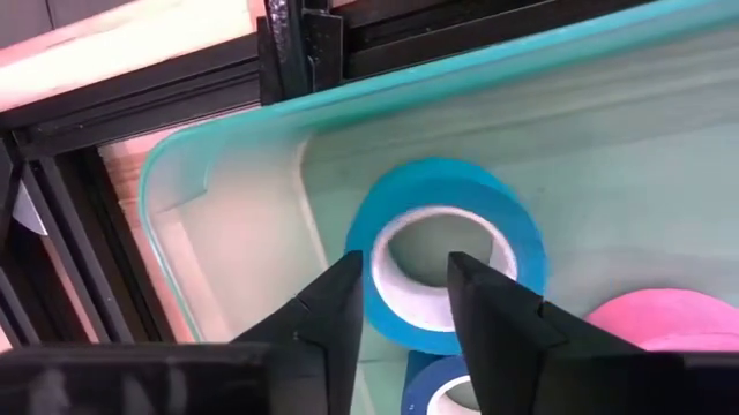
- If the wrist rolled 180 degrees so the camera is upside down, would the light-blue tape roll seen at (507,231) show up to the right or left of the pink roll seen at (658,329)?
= right
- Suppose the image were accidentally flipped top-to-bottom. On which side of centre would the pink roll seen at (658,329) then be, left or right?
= right
